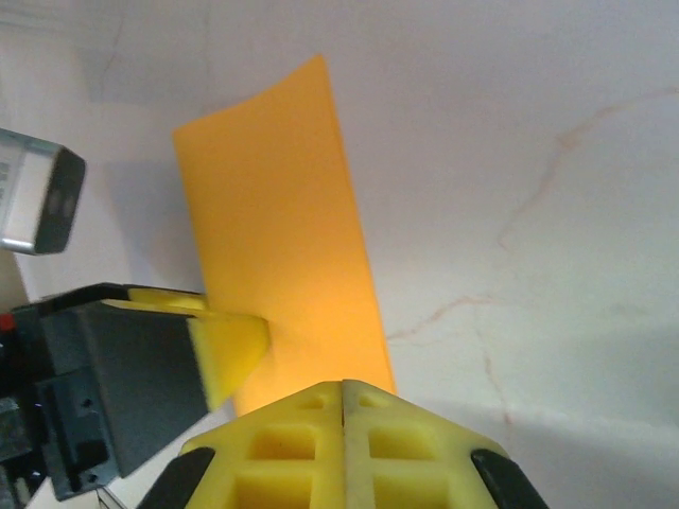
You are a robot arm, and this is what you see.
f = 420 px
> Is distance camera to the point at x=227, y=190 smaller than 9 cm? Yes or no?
No
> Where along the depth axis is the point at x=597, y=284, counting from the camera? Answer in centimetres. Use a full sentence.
In this image, the depth of the point at x=597, y=284 is roughly 9.4 cm.
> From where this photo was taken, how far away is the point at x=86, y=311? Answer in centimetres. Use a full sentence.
In camera coordinates, the point at x=86, y=311 has a depth of 13.7 cm.
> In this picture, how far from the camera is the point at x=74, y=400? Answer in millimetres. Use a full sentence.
The camera is separated from the point at x=74, y=400 by 141 mm.
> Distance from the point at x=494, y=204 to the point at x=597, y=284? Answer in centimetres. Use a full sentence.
The estimated distance from the point at x=494, y=204 to the point at x=597, y=284 is 3.0 cm.
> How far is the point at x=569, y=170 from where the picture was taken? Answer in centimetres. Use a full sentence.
The point at x=569, y=170 has a depth from the camera of 9.4 cm.
